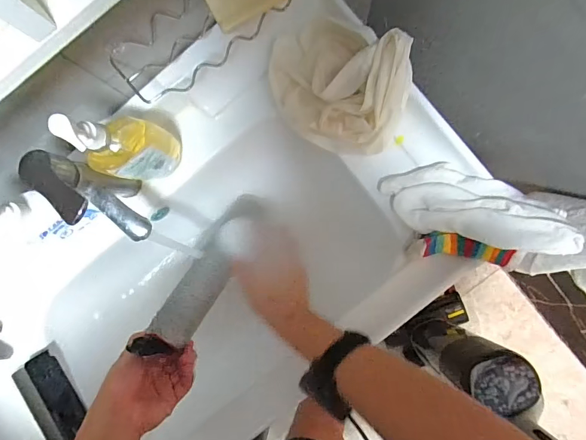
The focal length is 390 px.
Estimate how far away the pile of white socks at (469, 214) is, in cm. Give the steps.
Edge pixels: (378, 190), (575, 228)
True size ~ 26.5 cm
Size in the image = sqrt((575 - 378)**2 + (228 - 190)**2) = 201 px
Depth = focal length * true size / size in the image = 390 * 26.5 / 201 = 51.4 cm
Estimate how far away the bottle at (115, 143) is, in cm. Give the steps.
Edge pixels: (48, 130), (182, 147)
True size ~ 16.4 cm
Size in the image = sqrt((182 - 48)**2 + (147 - 130)**2) = 135 px
Depth = focal length * true size / size in the image = 390 * 16.4 / 135 = 47.4 cm
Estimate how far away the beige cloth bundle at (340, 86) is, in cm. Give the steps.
Edge pixels: (269, 84), (412, 84)
True size ~ 19.0 cm
Size in the image = 412 - 269 = 143 px
Depth = focal length * true size / size in the image = 390 * 19.0 / 143 = 51.8 cm
